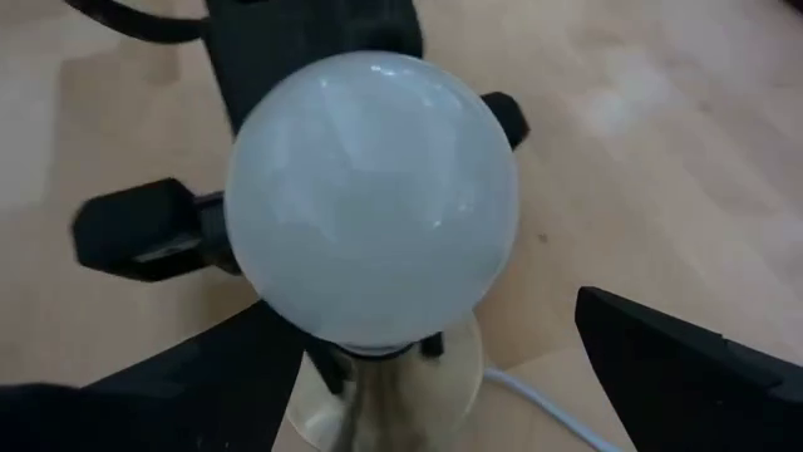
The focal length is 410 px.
What left-right and up-down translation of the end effector aligns it with the white lightbulb @ (372, 199), leaving depth alone? No need to be exact. Reply in plain English.
The planar move that aligns the end effector with the white lightbulb @ (372, 199) is 2 centimetres left and 4 centimetres up.

